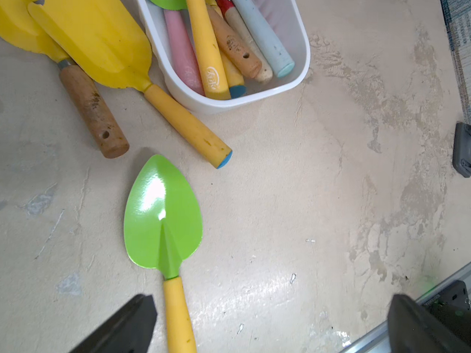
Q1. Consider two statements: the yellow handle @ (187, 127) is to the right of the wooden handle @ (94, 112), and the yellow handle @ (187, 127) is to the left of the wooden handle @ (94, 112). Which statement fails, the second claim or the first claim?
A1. the second claim

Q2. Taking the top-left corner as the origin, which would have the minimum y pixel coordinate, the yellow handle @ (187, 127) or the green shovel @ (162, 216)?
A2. the yellow handle

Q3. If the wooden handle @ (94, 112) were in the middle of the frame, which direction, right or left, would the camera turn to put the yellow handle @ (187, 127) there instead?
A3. right

